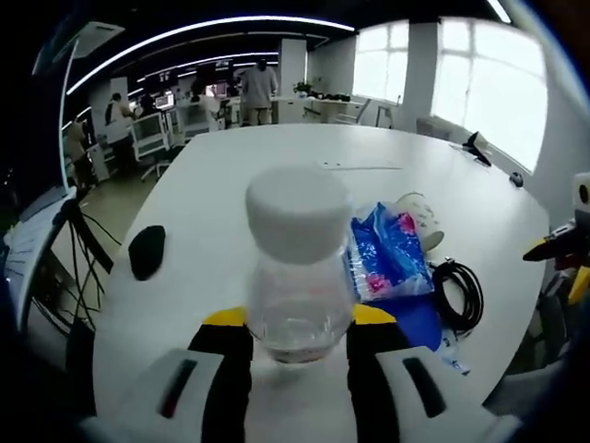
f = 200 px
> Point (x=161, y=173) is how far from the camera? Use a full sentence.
Point (x=161, y=173) appears at a camera distance of 2.248 m.
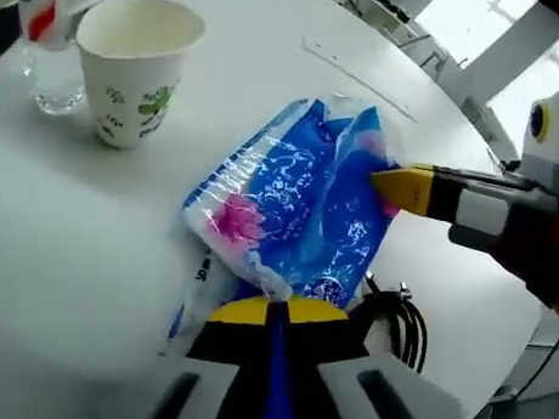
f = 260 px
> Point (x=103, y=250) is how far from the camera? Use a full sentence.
Point (x=103, y=250) appears at a camera distance of 0.118 m.
